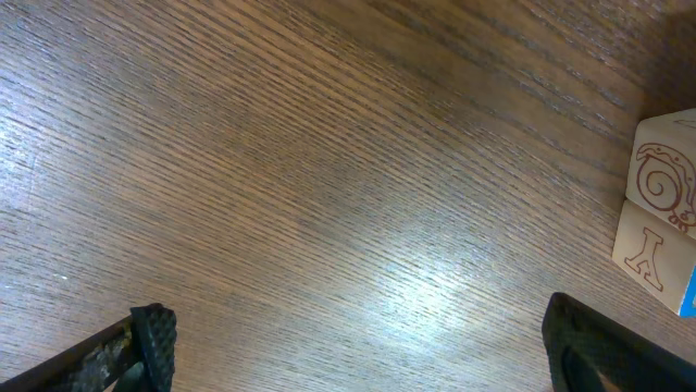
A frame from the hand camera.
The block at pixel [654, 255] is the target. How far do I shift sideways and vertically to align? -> Needs 0.106m to the right and 0.002m up to point at the block at pixel [654, 255].
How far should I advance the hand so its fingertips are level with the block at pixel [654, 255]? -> I'd say 0.028m.
